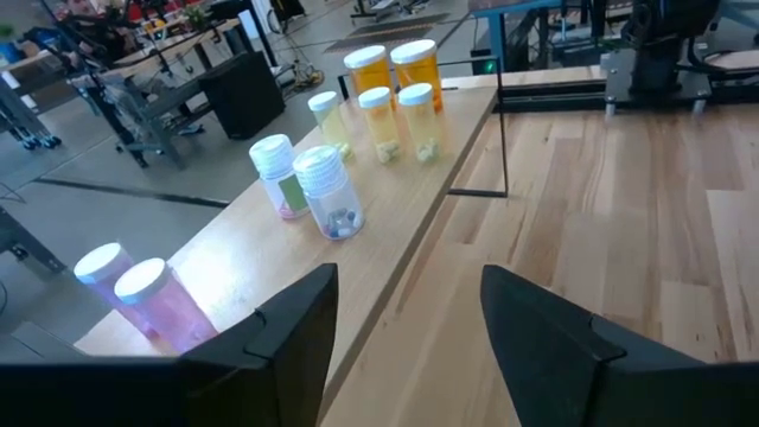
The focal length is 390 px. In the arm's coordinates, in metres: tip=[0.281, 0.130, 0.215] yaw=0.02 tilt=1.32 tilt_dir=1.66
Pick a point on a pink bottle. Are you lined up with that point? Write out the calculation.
Pink bottle: at (151, 290)
Spot straight below the gripper: below the image
Error right in the image ~ -0.133 m
Error up in the image ~ 0.053 m
Image right, in the arm's axes = (cos(yaw), sin(yaw)) = (cos(0.02), sin(0.02)) = (1.000, 0.020)
Image up, in the arm's axes = (-sin(yaw), cos(yaw)) = (-0.020, 1.000)
Move = error right * image right + error up * image up = -0.133 * (1.000, 0.020) + 0.053 * (-0.020, 1.000) = (-0.134, 0.050) m
Goal = tip + move = (0.281, 0.130) + (-0.134, 0.050) = (0.147, 0.180) m
Distance to move = sqrt((-0.134)**2 + 0.050**2) = 0.143 m
Lined up (within 0.02 m)? 0.143 >= 0.02, so no
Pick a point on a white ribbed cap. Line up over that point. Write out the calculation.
White ribbed cap: at (273, 153)
Spot straight below the gripper: below the image
Error right in the image ~ -0.098 m
Error up in the image ~ 0.179 m
Image right, in the arm's axes = (cos(yaw), sin(yaw)) = (cos(0.02), sin(0.02)) = (1.000, 0.020)
Image up, in the arm's axes = (-sin(yaw), cos(yaw)) = (-0.020, 1.000)
Move = error right * image right + error up * image up = -0.098 * (1.000, 0.020) + 0.179 * (-0.020, 1.000) = (-0.102, 0.177) m
Goal = tip + move = (0.281, 0.130) + (-0.102, 0.177) = (0.179, 0.307) m
Distance to move = sqrt((-0.102)**2 + 0.177**2) = 0.204 m
Lined up already (within 0.02 m)? 0.204 >= 0.02, so no
